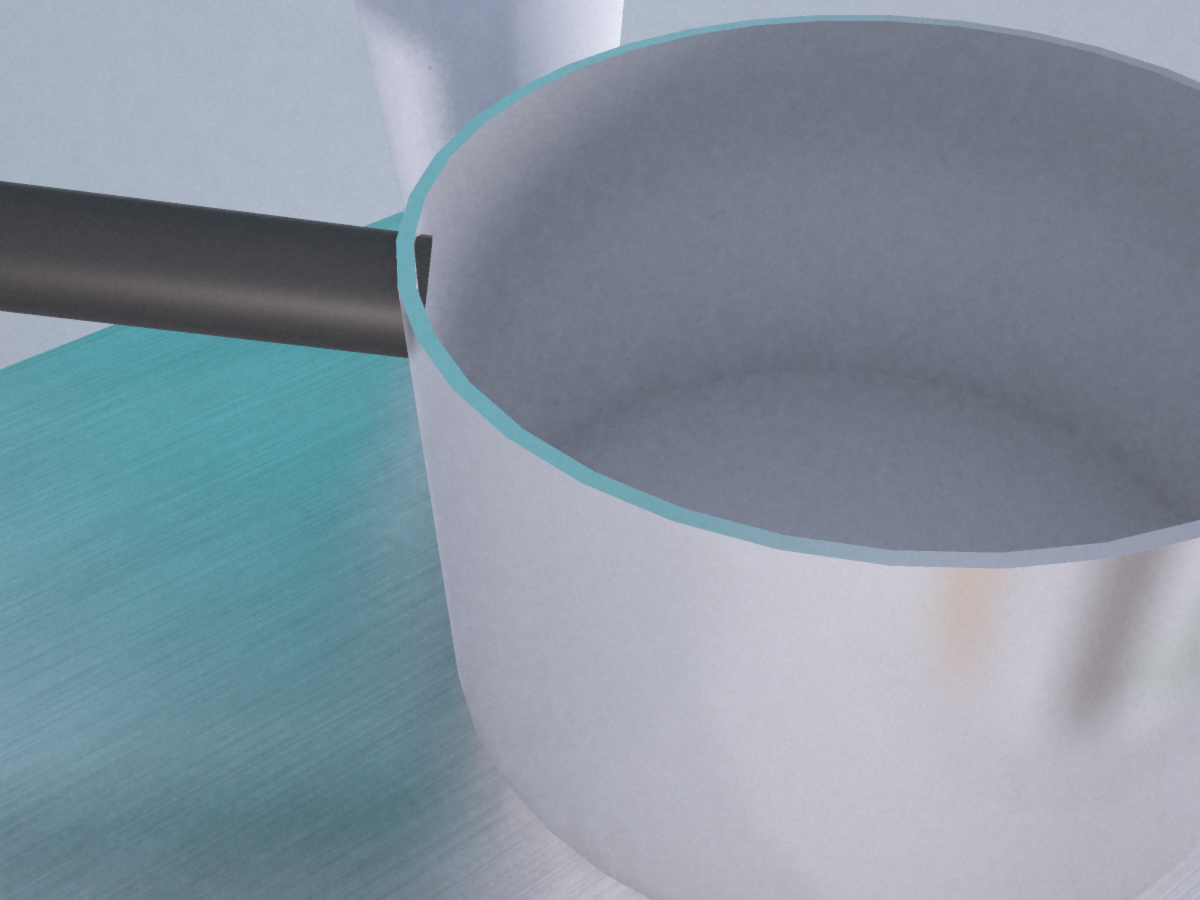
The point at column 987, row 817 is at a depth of 23.7 cm.
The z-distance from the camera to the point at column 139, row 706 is 31.0 cm.
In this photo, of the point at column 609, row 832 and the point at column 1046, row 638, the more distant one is the point at column 609, row 832.
